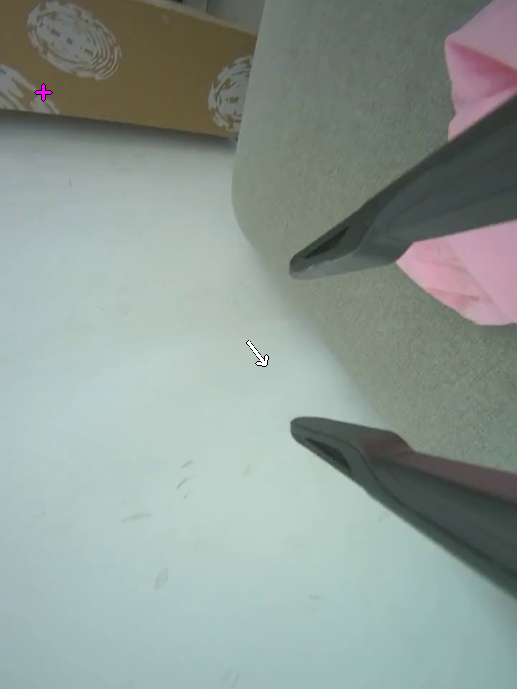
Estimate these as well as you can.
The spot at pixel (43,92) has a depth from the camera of 71.6 centimeters.
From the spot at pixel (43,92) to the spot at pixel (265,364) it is 77.0 centimeters.
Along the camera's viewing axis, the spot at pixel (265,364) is 52.2 centimeters out.
